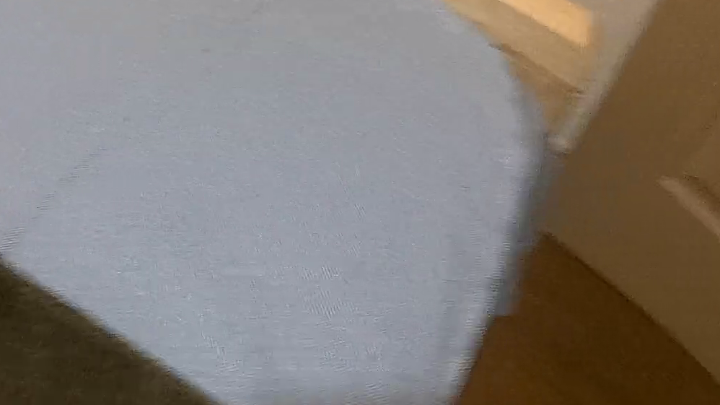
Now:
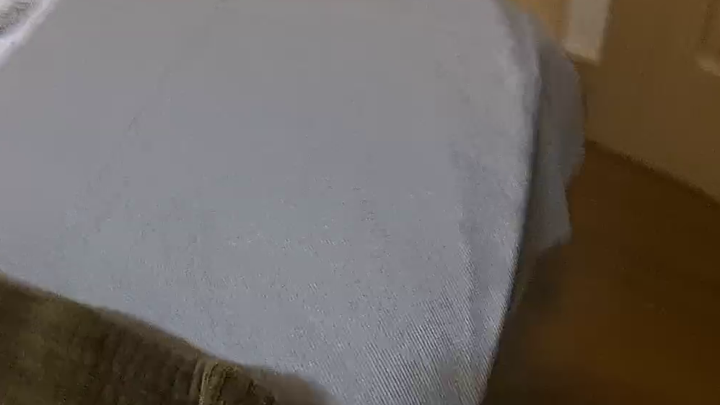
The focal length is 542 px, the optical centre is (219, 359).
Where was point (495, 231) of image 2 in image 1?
[467, 299]
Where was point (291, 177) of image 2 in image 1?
[278, 190]
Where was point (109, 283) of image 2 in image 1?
[64, 248]
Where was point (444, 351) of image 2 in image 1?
[397, 403]
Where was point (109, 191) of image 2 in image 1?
[83, 151]
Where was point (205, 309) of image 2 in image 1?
[163, 302]
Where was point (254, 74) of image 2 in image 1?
[261, 75]
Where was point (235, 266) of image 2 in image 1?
[204, 265]
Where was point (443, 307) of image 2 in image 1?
[404, 359]
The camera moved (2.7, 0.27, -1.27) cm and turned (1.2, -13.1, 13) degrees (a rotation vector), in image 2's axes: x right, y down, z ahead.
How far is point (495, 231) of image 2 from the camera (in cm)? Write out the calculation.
In image 1: (467, 299)
Lens distortion: too large to triangulate
Depth by eye: about 18.6 cm
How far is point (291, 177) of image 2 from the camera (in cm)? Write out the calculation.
In image 1: (278, 190)
Lens distortion: too large to triangulate
Depth by eye: about 22.5 cm
